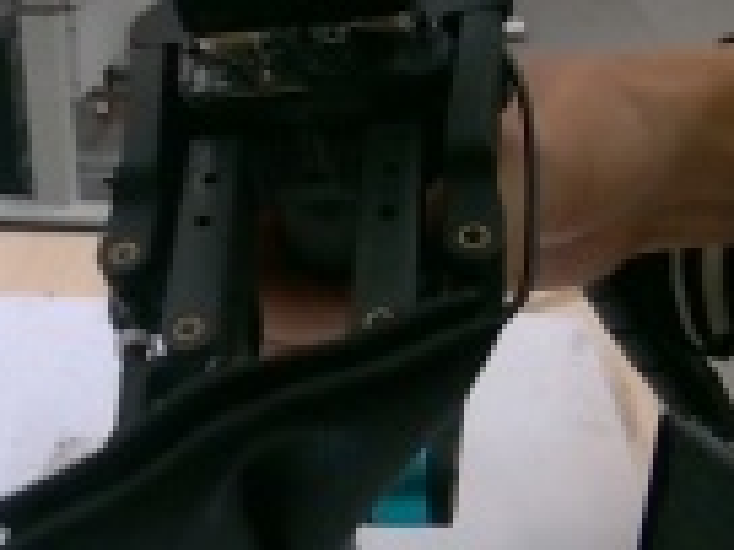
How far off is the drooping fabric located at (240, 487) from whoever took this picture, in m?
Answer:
Maybe 0.11 metres.
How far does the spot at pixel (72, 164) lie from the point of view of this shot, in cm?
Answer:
210 centimetres from the camera.
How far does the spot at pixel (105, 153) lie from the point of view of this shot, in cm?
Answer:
Around 230 centimetres.
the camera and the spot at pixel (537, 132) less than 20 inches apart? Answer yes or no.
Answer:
Yes.
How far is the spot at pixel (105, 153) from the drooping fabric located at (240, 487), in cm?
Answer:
It's about 227 centimetres.
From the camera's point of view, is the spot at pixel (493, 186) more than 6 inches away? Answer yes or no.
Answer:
Yes.
